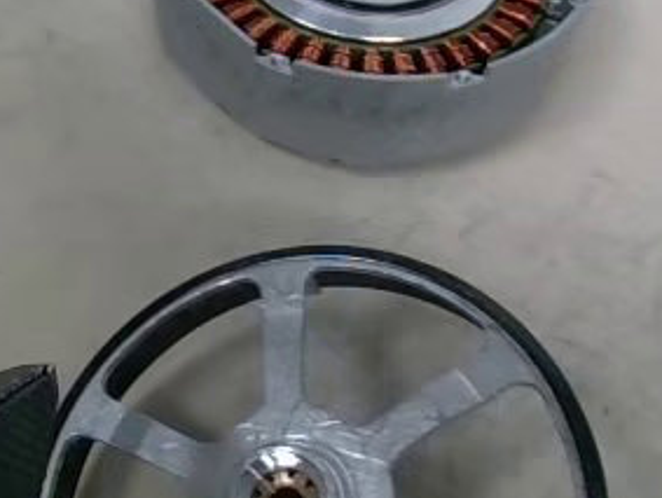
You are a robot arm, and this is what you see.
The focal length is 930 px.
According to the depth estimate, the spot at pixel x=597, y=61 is 21 centimeters from the camera.
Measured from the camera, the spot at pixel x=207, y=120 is 19 centimeters away.
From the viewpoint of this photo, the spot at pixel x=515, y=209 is 18 centimeters away.
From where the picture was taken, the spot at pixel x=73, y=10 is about 21 centimeters away.
